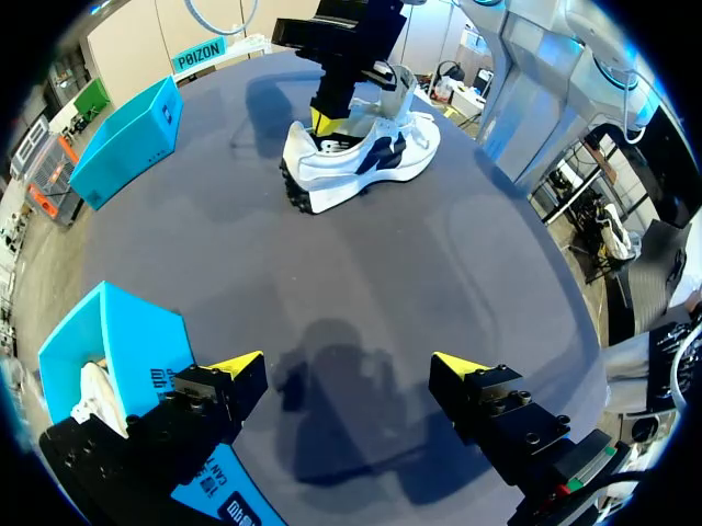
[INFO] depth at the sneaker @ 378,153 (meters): 0.285
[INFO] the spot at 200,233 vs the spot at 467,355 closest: spot at 467,355
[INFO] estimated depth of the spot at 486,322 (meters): 0.269
